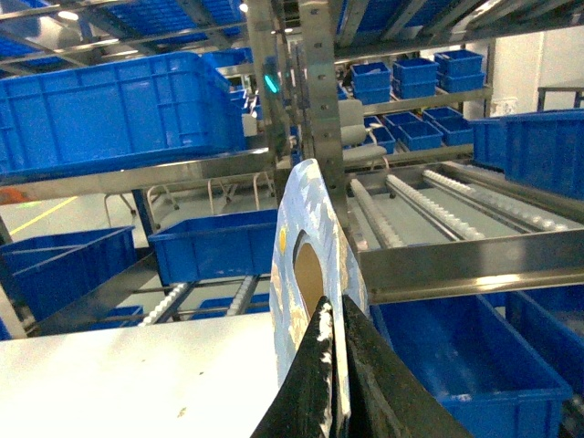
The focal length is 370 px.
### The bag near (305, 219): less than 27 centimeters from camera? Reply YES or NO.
YES

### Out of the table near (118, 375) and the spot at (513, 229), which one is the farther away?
The spot at (513, 229)

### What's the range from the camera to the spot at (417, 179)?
About 145.1 centimeters

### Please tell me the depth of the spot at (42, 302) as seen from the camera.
About 98.3 centimeters

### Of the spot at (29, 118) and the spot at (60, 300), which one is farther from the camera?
The spot at (60, 300)

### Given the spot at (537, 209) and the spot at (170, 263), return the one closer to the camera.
The spot at (537, 209)

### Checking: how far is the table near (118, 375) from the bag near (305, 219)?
About 70.1 centimeters

